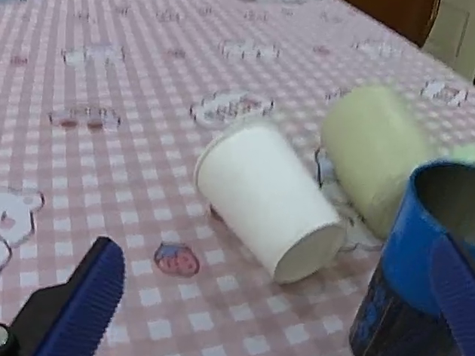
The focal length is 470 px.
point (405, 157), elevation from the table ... 6.4 cm
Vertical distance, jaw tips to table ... 12.7 cm
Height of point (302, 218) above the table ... 5.0 cm
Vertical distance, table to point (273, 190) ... 5.5 cm
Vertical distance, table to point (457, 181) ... 10.4 cm
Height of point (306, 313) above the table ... 0.0 cm
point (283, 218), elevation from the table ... 4.8 cm
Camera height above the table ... 21.9 cm
